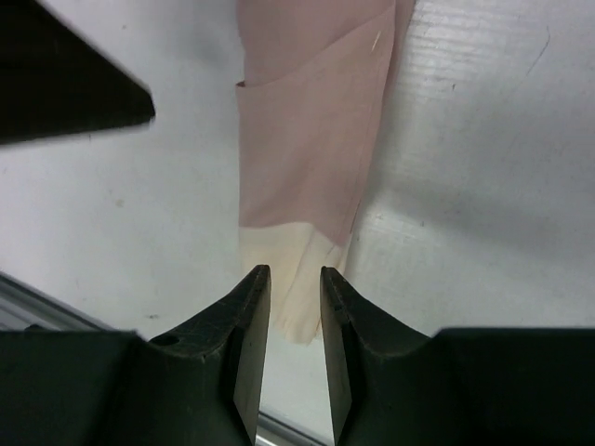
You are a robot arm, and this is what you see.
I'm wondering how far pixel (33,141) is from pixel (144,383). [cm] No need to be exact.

10

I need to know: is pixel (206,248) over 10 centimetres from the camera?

Yes.

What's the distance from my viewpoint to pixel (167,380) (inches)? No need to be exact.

2

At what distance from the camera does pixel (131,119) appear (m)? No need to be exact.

0.13

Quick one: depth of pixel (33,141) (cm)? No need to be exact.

11

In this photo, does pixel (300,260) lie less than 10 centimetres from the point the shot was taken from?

No.

